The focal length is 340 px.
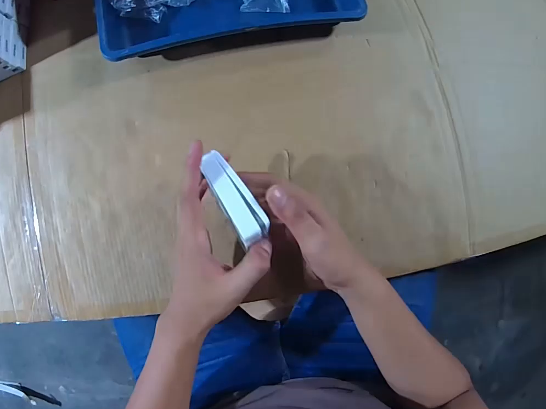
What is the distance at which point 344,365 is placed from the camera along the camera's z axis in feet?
1.316

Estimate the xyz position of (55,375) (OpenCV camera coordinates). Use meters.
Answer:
(-0.890, 0.739, 1.081)

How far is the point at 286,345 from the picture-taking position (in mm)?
426

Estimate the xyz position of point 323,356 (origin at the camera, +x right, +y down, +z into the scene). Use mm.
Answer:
(74, 194, 411)

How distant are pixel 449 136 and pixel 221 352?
0.441m

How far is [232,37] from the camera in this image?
0.415 m

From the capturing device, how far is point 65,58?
1.299 feet

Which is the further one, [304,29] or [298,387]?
[304,29]

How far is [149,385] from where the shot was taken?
0.313m

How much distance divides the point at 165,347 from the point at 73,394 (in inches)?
49.55

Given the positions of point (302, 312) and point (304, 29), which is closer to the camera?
point (304, 29)

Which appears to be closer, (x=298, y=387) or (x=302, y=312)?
(x=298, y=387)

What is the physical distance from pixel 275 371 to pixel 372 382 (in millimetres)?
133

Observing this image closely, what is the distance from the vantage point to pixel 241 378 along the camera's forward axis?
0.404 metres

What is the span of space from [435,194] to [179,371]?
0.390 meters

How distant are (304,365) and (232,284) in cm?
19.3

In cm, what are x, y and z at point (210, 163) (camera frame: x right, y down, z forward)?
(-5.6, -3.7, 29.8)

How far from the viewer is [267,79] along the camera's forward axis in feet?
1.392

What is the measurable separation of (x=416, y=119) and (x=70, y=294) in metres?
0.540

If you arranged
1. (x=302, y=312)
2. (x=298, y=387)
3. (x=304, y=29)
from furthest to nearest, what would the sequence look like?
(x=302, y=312), (x=304, y=29), (x=298, y=387)

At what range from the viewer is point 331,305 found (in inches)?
18.07

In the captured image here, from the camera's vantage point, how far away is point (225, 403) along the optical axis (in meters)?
0.371

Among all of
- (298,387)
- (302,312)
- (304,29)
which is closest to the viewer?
(298,387)
